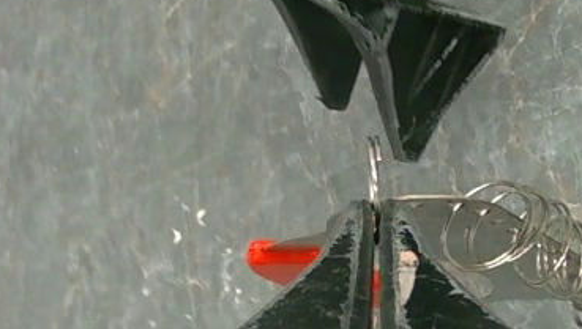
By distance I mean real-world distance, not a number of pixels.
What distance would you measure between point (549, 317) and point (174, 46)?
39.0 cm

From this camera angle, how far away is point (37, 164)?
0.648 m

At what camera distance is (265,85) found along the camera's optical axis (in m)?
0.535

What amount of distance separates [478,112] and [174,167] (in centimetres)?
24.9

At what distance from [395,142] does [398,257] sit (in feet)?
0.671

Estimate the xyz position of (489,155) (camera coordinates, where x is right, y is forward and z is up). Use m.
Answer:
(0.125, 0.416, 0.006)

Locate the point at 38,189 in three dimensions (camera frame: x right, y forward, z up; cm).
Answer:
(-21.8, 63.4, -2.1)

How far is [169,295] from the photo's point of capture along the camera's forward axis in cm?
51.4

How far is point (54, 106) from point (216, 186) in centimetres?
22.6

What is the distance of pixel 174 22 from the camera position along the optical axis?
2.025 ft

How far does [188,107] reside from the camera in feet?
1.872

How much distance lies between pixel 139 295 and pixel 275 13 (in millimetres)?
242

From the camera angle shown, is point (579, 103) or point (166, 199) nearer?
point (579, 103)

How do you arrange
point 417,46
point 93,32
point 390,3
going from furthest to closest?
1. point 93,32
2. point 417,46
3. point 390,3

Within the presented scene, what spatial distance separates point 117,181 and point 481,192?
0.312m

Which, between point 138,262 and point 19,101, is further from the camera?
point 19,101

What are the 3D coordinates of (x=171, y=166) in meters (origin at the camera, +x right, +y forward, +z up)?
(-0.093, 0.559, -0.001)

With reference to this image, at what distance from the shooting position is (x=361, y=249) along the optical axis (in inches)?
4.47

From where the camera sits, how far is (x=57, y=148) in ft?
2.102

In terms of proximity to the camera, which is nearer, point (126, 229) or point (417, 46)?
point (417, 46)

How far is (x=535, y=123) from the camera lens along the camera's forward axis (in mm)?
407

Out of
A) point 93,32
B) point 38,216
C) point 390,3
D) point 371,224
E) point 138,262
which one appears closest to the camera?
point 371,224

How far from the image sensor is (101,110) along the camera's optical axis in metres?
0.627
